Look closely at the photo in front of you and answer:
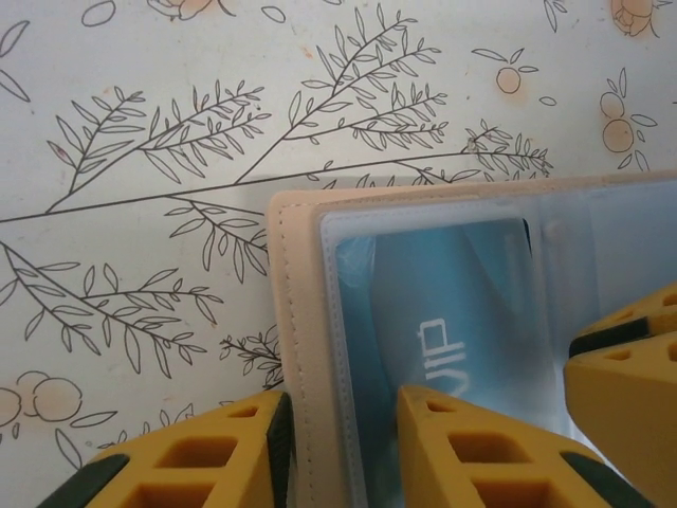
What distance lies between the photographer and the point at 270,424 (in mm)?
74

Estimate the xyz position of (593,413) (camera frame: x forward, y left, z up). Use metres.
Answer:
(0.089, -0.056, -0.034)

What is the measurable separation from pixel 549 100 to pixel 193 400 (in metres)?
0.13

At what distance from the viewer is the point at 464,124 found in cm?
11.7

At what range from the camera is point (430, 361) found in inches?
3.92

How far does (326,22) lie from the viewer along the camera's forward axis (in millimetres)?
108

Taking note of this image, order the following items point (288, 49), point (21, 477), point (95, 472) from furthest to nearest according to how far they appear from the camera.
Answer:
1. point (288, 49)
2. point (21, 477)
3. point (95, 472)

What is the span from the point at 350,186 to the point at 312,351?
0.139ft

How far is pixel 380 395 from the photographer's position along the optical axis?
96 millimetres

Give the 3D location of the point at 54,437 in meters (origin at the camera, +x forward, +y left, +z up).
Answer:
(0.086, 0.059, -0.038)

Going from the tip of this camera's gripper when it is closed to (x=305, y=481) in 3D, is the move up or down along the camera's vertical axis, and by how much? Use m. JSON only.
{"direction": "down", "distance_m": 0.017}

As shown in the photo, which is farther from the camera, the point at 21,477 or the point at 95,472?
the point at 21,477

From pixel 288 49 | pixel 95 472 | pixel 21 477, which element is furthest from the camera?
pixel 288 49

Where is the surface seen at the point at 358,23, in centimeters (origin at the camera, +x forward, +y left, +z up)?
(11.0, -0.6, 6.1)

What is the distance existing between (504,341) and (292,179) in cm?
6.8

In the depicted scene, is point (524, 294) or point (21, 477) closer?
point (21, 477)

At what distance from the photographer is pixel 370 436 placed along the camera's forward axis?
9.6 centimetres

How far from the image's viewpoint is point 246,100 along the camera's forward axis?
0.332 ft

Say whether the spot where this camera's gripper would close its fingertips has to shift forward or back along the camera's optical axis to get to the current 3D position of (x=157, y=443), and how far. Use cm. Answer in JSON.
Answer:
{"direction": "back", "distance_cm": 2.6}

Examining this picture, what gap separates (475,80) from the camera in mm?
119

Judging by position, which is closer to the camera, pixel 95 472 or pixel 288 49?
pixel 95 472

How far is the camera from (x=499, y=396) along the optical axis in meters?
0.11

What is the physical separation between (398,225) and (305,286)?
2.6cm

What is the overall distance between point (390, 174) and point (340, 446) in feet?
0.22

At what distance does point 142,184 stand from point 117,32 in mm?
35

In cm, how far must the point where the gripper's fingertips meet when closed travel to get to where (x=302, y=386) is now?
1.0

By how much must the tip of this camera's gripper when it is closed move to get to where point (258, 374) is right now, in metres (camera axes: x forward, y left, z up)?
(0.005, 0.020, 0.007)
